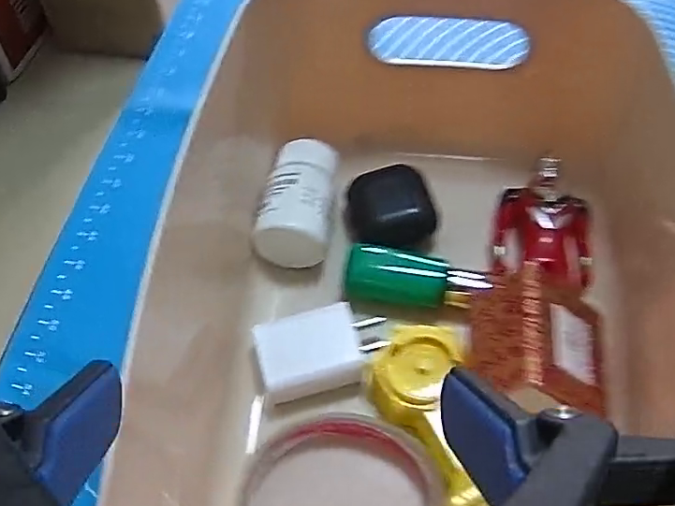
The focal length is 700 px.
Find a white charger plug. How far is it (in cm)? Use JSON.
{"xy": [312, 354], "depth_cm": 31.4}
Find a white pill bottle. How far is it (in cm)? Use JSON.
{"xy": [299, 204], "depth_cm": 35.0}
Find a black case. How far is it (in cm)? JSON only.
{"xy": [392, 209], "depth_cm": 35.6}
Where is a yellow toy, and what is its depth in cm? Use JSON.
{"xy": [416, 377], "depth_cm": 30.2}
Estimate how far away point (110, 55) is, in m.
1.219
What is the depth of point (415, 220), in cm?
35.4
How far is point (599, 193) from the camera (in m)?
0.360
